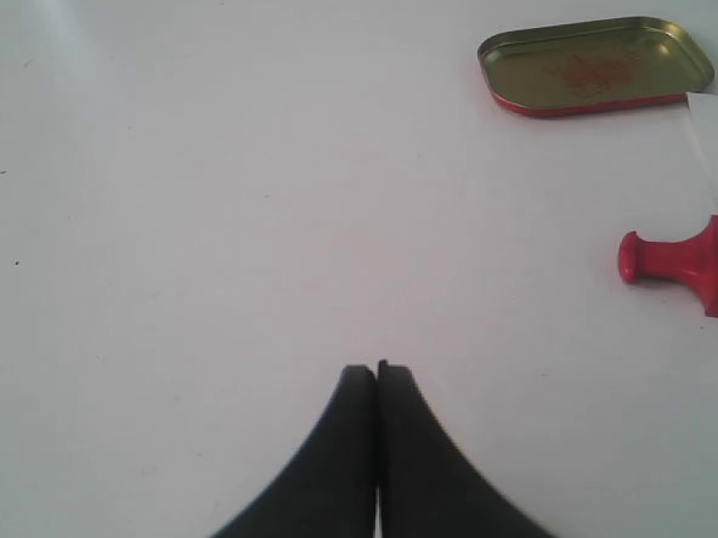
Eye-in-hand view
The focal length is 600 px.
> how far away is the surface at (78, 412) from the surface at (349, 469)
A. 19.2 centimeters
B. 27.9 centimeters
A
> Tell me how much more distant the surface at (506, 230) is than the surface at (349, 469).
A. 37.4 centimeters
B. 20.6 centimeters
B
> Calculate the distance from the surface at (506, 230) to the surface at (450, 327).
A. 6.4 centimeters
B. 11.4 centimeters
A
> Work out how far the surface at (690, 520) is from the camera's viewpoint.
A. 61.7 centimeters
B. 109.0 centimeters
C. 34.9 centimeters
D. 19.8 centimeters
D
